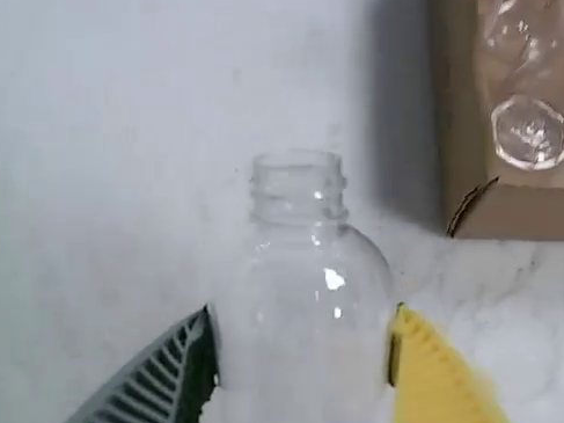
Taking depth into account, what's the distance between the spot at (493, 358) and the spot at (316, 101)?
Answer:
13.4 cm.
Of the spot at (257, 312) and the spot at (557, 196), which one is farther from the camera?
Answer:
The spot at (557, 196).
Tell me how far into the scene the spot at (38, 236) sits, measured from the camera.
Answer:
22.2 cm.
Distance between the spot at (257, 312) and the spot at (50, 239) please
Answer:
14.2 cm.
